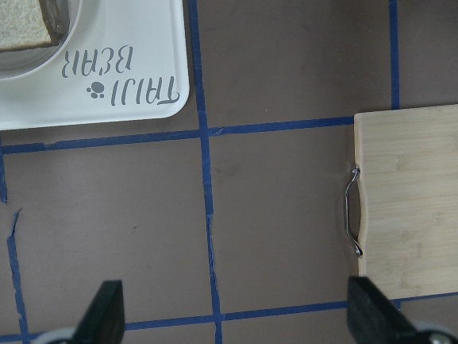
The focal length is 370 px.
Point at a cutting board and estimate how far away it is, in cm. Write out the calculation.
Position in the image: (406, 147)
Edge pixels: (405, 110), (411, 296)
Apparent span = sqrt((411 - 405)^2 + (296 - 110)^2) = 186 px
Actual span: about 23.7 cm
Distance = focal length * actual span / apparent span = 370 * 23.7 / 186 = 47.1 cm
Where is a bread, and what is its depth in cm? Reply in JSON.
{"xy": [3, 6], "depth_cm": 38.0}
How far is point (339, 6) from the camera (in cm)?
43.4
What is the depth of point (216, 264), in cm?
46.6
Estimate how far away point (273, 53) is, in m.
0.437
